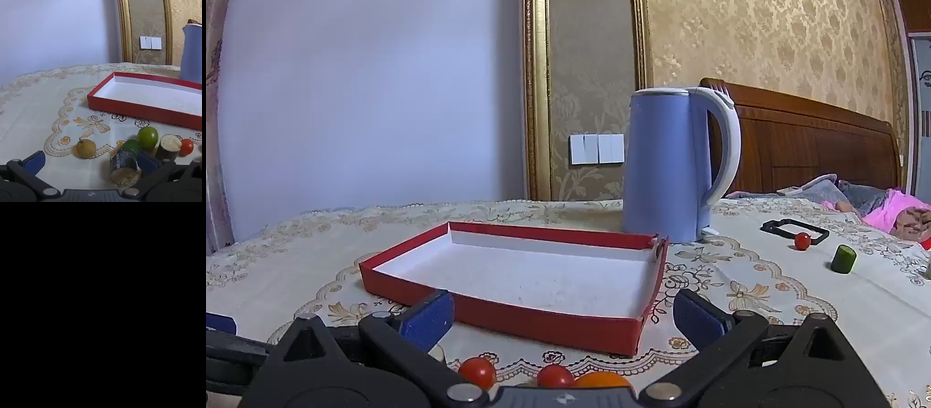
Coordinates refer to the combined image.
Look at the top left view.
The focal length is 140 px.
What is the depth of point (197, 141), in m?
0.195
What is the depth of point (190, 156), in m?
0.174
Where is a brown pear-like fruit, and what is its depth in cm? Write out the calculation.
Location: (86, 149)
Endpoints: (76, 147), (96, 149)
Apparent size = √((96 − 76)² + (149 − 147)²) = 20 px
True size ≈ 2.9 cm
Depth = focal length × true size / apparent size = 140 × 2.9 / 20 = 20.3 cm
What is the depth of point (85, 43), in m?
0.865
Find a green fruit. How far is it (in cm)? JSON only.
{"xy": [148, 136], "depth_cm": 19.2}
